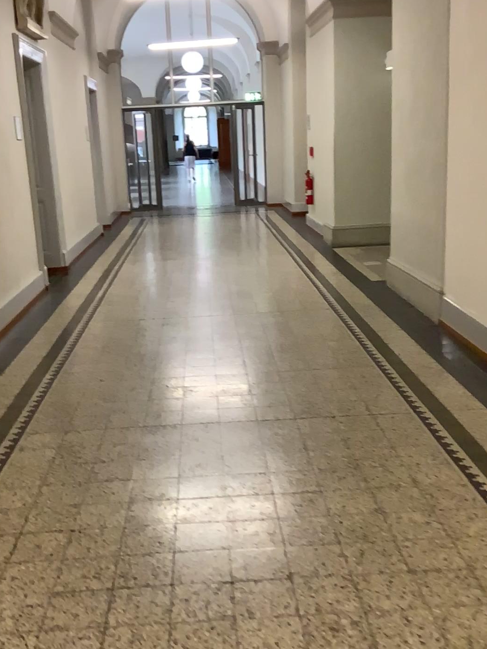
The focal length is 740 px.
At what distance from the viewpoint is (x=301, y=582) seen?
250 centimetres

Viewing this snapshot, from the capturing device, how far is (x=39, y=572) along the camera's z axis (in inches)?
102

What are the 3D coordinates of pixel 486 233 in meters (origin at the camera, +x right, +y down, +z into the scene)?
(1.48, -0.55, 4.57)

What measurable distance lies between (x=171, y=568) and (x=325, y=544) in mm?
563

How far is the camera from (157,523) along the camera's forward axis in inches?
115

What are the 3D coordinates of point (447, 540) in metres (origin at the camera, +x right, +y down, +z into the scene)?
(0.73, 0.78, 2.72)

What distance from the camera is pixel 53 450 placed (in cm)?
362

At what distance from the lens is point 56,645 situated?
222 centimetres

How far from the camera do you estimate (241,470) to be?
131 inches

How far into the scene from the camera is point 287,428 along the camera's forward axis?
3789mm

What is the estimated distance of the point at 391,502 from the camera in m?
3.01

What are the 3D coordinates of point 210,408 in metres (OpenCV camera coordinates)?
(-0.18, 0.46, 4.11)

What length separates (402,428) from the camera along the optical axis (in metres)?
3.73
